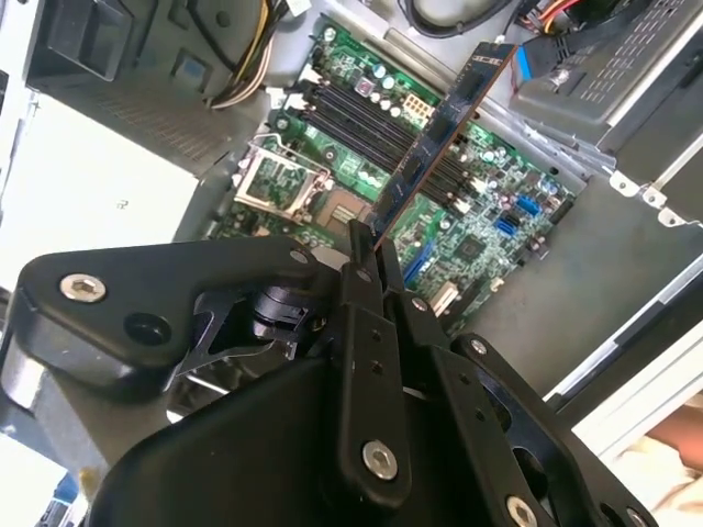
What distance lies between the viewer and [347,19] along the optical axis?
1.009ft

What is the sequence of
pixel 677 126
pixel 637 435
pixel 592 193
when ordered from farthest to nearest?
pixel 637 435 → pixel 592 193 → pixel 677 126

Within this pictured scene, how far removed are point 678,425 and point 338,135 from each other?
0.611m

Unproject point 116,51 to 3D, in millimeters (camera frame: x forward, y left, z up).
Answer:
(186, 101, 92)

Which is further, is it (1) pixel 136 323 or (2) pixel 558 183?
(2) pixel 558 183

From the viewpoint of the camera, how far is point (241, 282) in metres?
0.093

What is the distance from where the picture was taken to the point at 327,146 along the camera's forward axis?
0.342 meters

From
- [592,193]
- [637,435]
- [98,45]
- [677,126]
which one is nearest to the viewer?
[98,45]

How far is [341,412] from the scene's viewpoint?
0.223ft

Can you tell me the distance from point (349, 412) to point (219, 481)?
0.070ft

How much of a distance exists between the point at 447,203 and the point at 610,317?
14.4 cm

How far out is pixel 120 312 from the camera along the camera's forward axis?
6.9 cm

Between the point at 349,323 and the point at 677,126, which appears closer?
the point at 349,323

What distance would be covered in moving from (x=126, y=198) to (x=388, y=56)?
21.3cm

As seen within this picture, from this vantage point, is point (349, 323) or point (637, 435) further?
point (637, 435)

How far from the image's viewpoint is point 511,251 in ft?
1.257

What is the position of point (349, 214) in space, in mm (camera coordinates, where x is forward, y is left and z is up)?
(368, 1, 41)

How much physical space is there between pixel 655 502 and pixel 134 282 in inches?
32.78

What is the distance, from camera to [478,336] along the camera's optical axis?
120 millimetres

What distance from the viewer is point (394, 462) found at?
0.208 feet

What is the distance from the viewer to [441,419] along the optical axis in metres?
0.081

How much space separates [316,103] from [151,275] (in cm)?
27.0

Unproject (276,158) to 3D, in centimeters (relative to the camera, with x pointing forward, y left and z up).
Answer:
(32.2, 5.5, 7.7)
